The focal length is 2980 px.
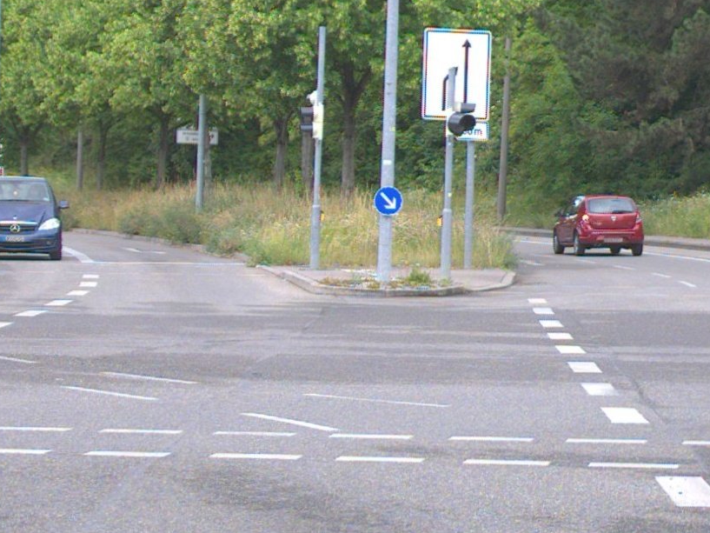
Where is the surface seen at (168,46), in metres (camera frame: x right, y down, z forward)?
(-4.94, -5.78, 79.10)

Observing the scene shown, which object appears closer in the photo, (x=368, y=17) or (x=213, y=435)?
(x=213, y=435)

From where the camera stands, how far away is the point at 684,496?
1454cm

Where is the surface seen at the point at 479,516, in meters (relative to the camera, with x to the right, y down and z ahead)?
(0.57, 1.13, 13.52)

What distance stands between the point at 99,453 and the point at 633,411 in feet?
16.9

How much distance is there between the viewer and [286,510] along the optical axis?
1370cm

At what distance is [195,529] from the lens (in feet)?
42.0

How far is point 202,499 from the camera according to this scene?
14003 mm

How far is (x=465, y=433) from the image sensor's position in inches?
727

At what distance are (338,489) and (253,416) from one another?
16.2ft

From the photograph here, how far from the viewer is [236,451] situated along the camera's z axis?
54.9ft

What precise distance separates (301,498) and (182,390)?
8.29m

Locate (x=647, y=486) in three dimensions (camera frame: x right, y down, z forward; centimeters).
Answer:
(149, 112, 1517)

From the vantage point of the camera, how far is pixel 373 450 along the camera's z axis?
55.4 ft

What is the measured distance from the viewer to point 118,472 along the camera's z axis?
15.4 meters

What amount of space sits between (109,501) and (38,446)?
317cm

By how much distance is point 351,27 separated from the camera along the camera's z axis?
201 feet

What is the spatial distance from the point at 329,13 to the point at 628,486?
4621cm

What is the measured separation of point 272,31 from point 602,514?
47440 mm
